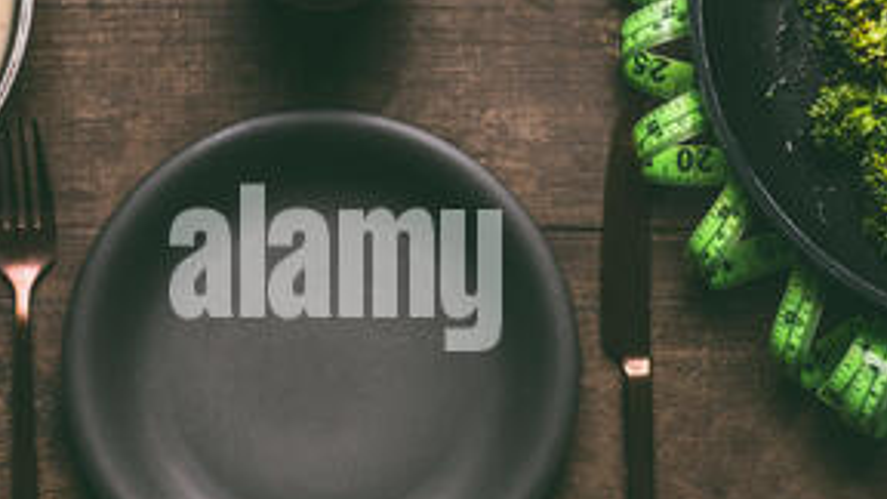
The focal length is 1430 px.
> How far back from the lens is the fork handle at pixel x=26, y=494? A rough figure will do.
55 centimetres.
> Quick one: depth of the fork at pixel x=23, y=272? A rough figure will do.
55 centimetres.
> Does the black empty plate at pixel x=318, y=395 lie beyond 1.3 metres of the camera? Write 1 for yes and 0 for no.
0
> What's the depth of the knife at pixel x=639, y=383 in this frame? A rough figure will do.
55 centimetres.
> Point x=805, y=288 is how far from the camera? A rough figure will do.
55 centimetres.
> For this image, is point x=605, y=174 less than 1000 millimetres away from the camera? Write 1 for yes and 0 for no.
1
